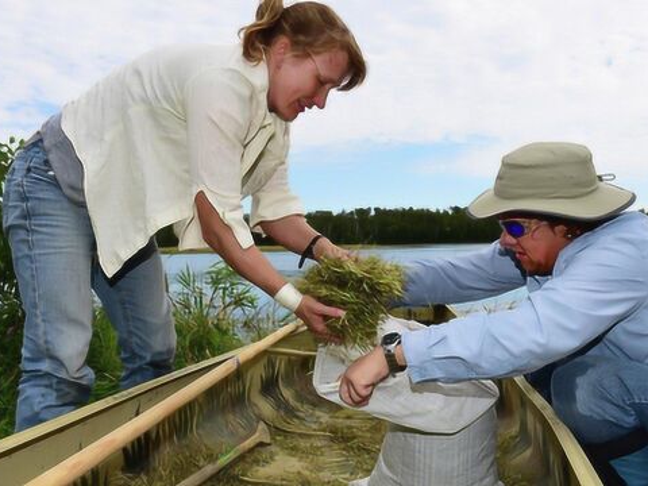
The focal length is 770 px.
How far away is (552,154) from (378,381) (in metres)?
0.94

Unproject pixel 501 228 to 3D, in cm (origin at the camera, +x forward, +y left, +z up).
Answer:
(270, -62, 5)

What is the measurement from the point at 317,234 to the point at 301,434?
1.12 m

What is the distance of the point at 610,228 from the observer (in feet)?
8.09

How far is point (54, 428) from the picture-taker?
2685 millimetres

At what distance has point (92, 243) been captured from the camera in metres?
3.02

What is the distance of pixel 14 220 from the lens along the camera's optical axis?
2.89m

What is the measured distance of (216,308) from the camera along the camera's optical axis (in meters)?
7.52

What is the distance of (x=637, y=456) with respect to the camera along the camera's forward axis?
263cm

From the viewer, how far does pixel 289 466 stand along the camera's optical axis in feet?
11.7

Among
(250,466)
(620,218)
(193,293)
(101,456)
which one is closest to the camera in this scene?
(101,456)

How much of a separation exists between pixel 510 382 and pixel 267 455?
1.18 meters

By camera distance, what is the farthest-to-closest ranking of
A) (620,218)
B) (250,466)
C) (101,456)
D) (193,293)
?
(193,293)
(250,466)
(620,218)
(101,456)

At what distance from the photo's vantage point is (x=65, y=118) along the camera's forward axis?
117 inches

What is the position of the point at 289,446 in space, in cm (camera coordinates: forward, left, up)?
(384, 17, -101)

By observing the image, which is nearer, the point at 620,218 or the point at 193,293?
the point at 620,218

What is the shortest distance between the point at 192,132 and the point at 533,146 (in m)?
1.17

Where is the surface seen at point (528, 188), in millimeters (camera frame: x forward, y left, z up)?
(2537, -670, 179)

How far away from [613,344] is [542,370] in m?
0.72

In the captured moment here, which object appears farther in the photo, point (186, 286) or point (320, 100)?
point (186, 286)

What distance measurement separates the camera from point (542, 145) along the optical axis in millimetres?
2624

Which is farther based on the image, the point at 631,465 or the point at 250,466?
the point at 250,466

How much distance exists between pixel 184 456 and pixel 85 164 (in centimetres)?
120
